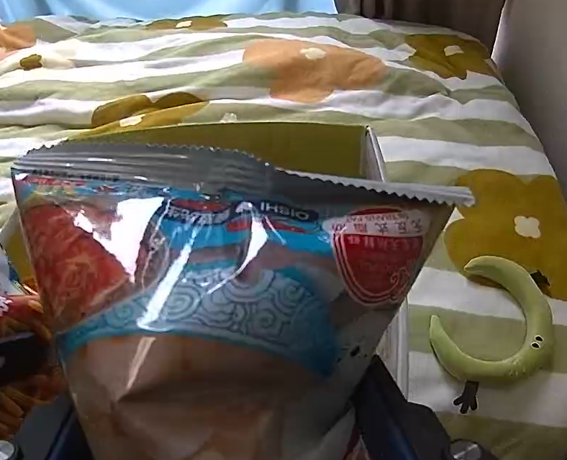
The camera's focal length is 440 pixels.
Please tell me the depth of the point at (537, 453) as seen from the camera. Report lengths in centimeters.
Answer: 44.6 centimeters or so.
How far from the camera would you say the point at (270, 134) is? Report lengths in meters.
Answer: About 0.320 meters from the camera.
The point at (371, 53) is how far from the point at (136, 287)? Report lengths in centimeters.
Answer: That's roughly 99.3 centimeters.
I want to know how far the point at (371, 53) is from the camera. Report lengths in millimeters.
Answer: The depth is 952 millimeters.
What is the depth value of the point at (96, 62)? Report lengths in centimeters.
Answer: Estimated at 95.6 centimeters.
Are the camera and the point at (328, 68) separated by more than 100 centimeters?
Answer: No
